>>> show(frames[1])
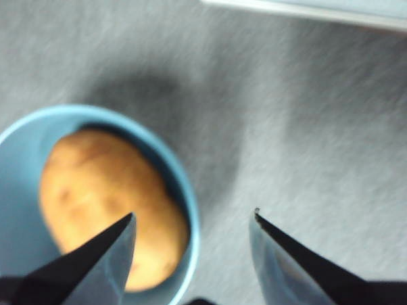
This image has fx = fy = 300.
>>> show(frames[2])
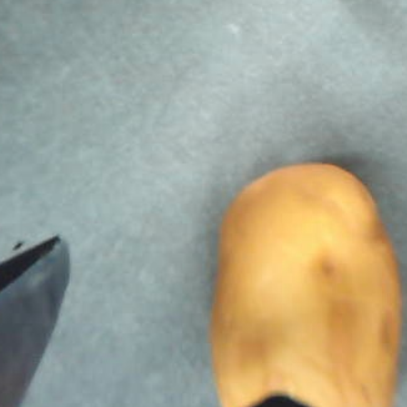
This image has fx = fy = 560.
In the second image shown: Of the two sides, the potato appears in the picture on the right.
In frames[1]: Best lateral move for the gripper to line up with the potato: left.
